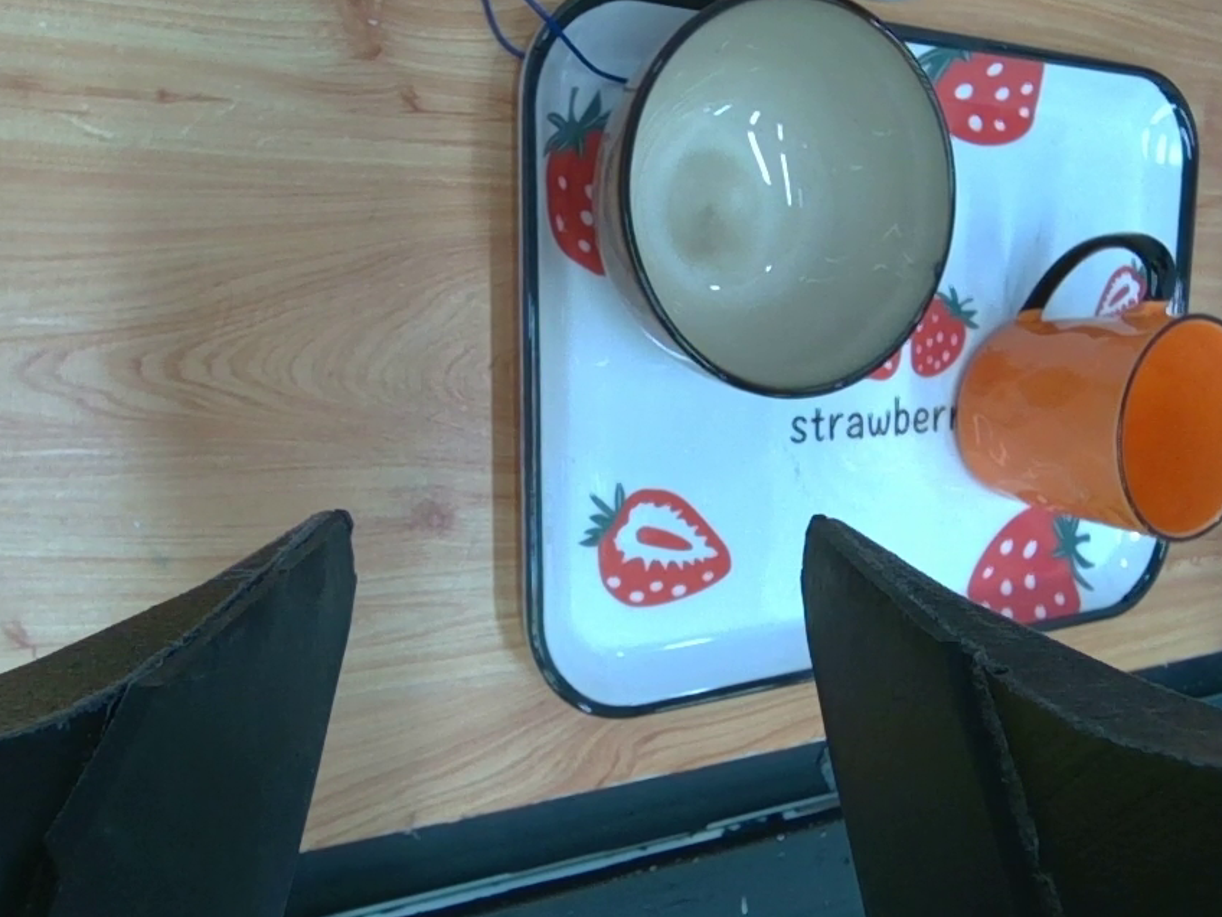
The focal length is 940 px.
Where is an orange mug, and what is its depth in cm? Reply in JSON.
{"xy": [1110, 401], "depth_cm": 35.3}
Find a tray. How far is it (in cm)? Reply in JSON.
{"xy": [662, 635], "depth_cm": 37.1}
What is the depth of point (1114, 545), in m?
0.480
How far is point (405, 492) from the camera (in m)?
0.325
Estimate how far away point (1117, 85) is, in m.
0.433
